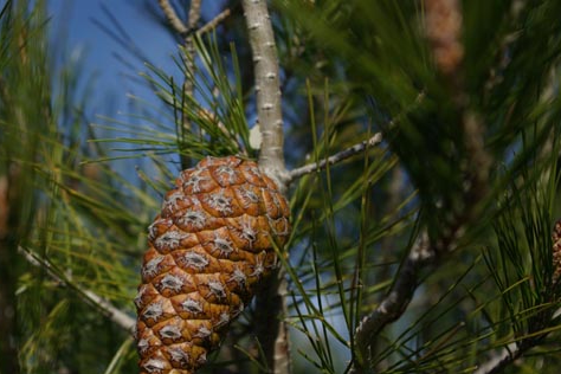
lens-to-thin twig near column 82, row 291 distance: 51.4 cm.
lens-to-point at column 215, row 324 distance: 41.2 cm.
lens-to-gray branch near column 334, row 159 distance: 44.7 cm.
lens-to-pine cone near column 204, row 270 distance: 41.4 cm.
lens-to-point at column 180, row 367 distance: 40.2 cm.
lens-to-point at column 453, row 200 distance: 32.9 cm.
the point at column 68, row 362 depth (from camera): 70.4 cm.
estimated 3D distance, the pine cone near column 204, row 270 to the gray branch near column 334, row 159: 7.8 cm.
